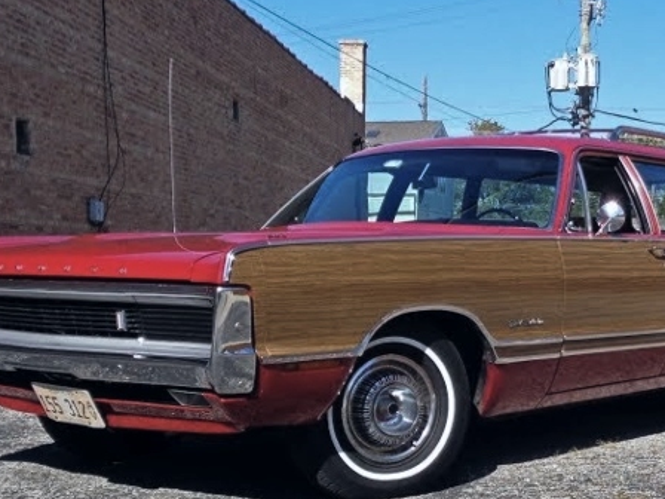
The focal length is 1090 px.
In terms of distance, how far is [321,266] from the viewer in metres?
4.03

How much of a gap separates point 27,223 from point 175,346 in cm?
818

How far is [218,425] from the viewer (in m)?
3.98

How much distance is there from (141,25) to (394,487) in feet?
37.4

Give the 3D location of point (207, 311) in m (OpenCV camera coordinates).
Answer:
(-0.44, 0.21, 3.81)

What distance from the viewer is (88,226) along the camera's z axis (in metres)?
13.0

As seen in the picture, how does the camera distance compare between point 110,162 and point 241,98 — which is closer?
point 110,162

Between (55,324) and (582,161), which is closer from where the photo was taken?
(55,324)

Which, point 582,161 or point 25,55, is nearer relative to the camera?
point 582,161

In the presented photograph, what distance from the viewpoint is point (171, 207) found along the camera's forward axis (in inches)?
620

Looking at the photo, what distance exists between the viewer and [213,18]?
58.2 ft

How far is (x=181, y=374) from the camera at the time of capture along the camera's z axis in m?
3.84

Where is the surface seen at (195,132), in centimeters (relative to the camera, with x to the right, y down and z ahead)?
(-210, -179, 1684)

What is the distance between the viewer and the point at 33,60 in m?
11.8

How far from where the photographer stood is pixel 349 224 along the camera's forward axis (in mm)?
5249

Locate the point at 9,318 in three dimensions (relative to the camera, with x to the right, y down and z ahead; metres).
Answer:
(-1.28, 0.28, 4.39)

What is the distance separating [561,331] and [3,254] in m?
2.45

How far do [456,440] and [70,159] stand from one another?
29.4ft

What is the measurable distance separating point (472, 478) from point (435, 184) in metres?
1.54

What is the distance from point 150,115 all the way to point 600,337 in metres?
10.7

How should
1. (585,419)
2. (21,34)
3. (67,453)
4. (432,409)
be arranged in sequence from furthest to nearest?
(21,34) > (585,419) > (67,453) > (432,409)

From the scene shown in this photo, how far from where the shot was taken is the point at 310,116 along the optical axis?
2483 cm

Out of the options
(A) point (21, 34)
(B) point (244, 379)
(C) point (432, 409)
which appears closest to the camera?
(B) point (244, 379)
